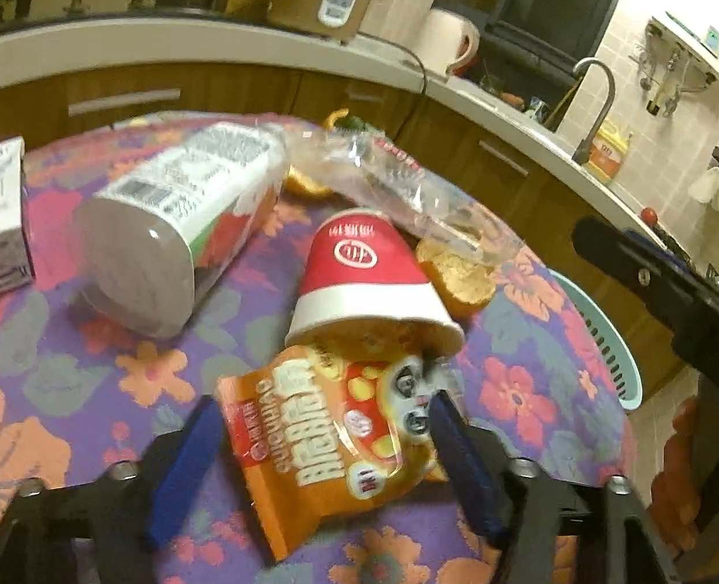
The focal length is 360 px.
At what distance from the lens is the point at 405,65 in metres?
0.973

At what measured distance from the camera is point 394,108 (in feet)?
2.568

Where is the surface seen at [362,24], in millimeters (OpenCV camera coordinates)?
(38, -1050, 1099)

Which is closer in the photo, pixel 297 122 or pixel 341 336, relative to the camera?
pixel 341 336

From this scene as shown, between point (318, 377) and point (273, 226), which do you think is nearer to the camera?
point (318, 377)

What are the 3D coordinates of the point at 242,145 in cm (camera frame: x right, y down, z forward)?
(-6.2, -8.0, 17.3)

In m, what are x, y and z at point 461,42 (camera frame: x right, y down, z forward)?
(0.334, -0.777, 0.870)

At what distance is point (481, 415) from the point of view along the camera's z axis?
0.184 m

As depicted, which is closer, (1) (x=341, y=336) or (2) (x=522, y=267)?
(1) (x=341, y=336)

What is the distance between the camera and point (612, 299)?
74.7cm

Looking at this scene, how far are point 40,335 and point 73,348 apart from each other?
0.022 metres

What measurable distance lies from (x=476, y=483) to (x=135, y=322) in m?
0.147

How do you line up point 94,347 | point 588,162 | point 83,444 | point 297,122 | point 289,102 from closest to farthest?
point 83,444 < point 94,347 < point 297,122 < point 289,102 < point 588,162

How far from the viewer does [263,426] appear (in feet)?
0.373

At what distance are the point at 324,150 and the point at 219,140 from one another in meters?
0.067

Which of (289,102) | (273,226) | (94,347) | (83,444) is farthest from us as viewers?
(289,102)

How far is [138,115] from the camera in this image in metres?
0.313

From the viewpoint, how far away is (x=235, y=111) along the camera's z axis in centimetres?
44.5

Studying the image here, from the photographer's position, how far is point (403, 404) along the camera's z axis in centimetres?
13.4

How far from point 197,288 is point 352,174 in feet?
0.364

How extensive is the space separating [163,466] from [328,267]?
0.109m

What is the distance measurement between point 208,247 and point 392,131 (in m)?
0.835

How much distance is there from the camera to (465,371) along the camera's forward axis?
7.99 inches
